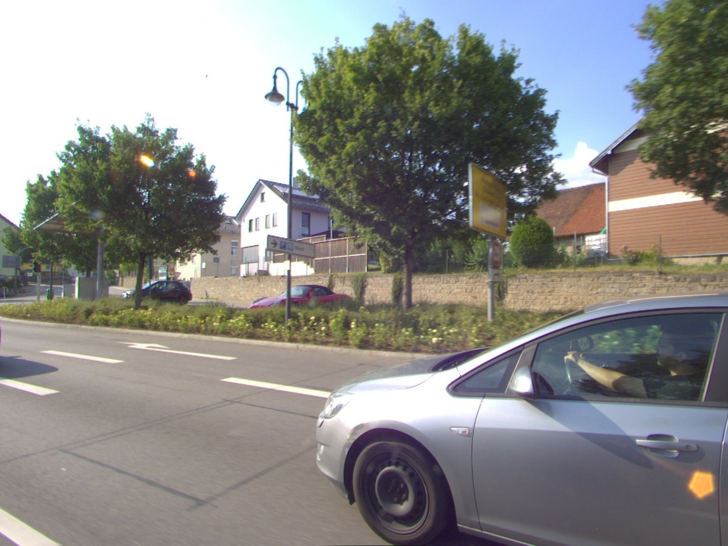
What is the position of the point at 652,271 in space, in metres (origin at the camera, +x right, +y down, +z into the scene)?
(10.78, -0.05, 16.49)

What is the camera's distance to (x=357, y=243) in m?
27.8

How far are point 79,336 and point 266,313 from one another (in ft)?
18.5

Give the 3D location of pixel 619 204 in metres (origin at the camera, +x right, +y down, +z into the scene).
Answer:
(11.63, -3.00, 20.12)

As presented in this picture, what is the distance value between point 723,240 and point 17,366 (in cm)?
2244

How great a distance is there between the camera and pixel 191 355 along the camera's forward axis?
31.9ft

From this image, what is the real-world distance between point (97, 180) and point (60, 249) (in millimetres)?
10889

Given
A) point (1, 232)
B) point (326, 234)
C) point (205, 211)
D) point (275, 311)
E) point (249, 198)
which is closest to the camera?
point (275, 311)

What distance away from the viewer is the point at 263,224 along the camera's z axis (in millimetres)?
47985

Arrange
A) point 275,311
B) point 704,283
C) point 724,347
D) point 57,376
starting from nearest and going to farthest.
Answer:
point 724,347, point 57,376, point 275,311, point 704,283

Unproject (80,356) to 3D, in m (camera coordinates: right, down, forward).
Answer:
(-6.10, 1.72, 9.72)

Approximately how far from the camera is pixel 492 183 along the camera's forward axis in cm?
1057

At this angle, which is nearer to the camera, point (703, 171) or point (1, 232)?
point (703, 171)

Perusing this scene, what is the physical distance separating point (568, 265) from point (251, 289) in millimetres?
26349

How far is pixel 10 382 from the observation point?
704 cm

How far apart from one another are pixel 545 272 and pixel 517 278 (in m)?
1.21

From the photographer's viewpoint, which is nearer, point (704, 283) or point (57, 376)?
point (57, 376)

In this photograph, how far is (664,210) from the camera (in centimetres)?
1876

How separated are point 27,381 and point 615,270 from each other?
18443mm

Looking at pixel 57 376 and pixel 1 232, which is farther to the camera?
pixel 1 232

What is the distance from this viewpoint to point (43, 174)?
24.9 m

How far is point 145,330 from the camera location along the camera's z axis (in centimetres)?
1409

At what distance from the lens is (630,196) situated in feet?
65.0
